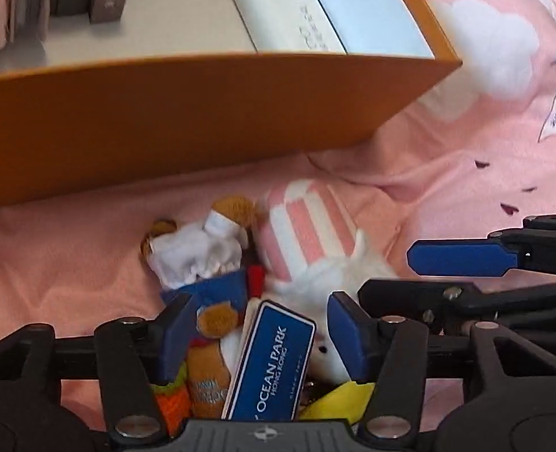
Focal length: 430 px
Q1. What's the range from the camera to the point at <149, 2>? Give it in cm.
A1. About 28.5cm

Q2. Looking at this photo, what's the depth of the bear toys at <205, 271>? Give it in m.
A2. About 0.204m

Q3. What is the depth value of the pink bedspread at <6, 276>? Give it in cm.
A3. About 20.0cm

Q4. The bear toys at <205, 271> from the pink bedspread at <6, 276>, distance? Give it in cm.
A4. About 11.4cm

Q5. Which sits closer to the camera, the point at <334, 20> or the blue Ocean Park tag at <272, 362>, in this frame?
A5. The blue Ocean Park tag at <272, 362>

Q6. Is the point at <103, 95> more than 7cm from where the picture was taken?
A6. Yep

